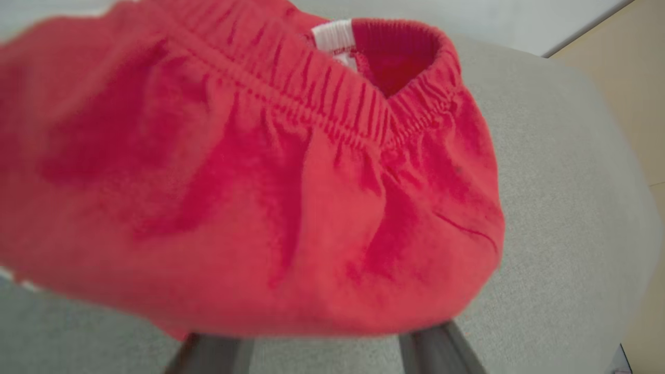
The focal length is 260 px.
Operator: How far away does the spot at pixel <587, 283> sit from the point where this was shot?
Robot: About 7.7 in from the camera.
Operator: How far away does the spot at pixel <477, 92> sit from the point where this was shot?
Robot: About 8.6 in from the camera.
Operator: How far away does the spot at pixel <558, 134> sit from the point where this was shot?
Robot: About 9.5 in from the camera.
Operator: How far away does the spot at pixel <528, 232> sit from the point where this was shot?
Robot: About 7.3 in from the camera.
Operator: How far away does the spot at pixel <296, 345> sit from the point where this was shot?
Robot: About 4.8 in from the camera.
